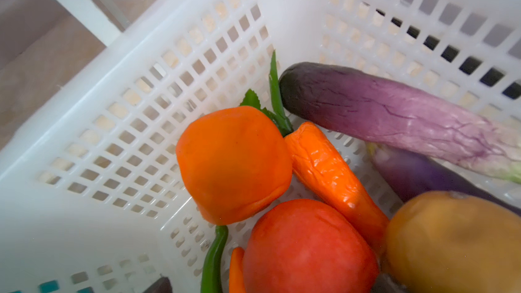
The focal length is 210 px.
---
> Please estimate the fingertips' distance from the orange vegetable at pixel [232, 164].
5.9 centimetres.
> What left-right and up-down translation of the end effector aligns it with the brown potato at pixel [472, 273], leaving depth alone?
Right: 7.1 centimetres and up: 2.4 centimetres.
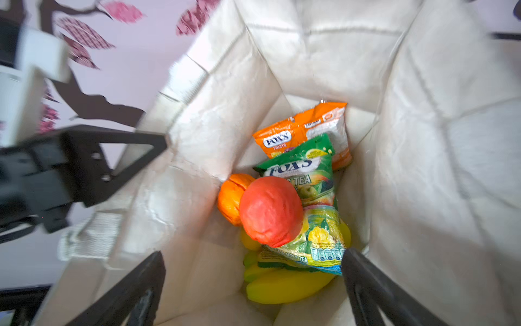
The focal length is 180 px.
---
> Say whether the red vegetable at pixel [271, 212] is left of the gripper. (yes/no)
No.
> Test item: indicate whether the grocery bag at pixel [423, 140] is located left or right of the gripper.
Right.
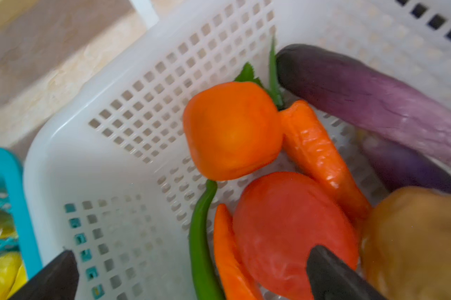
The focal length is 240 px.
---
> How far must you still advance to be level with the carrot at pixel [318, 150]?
8.5 centimetres.
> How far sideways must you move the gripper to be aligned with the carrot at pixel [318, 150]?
Right: 9.4 centimetres.
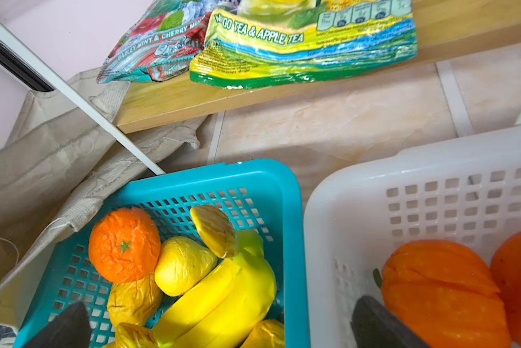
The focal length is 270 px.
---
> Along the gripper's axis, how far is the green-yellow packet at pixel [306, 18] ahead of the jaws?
10.7 centimetres.
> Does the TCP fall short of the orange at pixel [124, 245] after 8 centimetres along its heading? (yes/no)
Yes.
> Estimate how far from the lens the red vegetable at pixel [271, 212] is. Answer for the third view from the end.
19.2 centimetres.
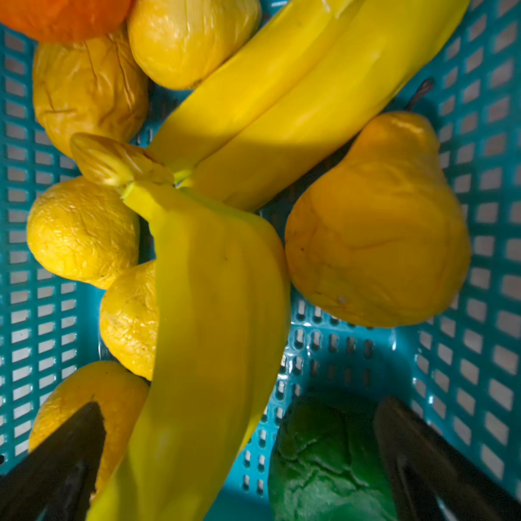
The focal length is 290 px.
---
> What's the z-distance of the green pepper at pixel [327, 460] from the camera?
11.4 centimetres.
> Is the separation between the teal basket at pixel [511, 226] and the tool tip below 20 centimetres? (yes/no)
Yes.
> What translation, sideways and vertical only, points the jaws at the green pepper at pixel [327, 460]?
Right: 3.5 centimetres and down: 3.3 centimetres.
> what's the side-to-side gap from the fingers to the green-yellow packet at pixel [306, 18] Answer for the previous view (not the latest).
Right: 5.0 centimetres.
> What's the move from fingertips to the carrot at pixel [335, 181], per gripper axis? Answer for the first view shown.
Right: 4.3 centimetres, up: 1.8 centimetres and forward: 5.7 centimetres.
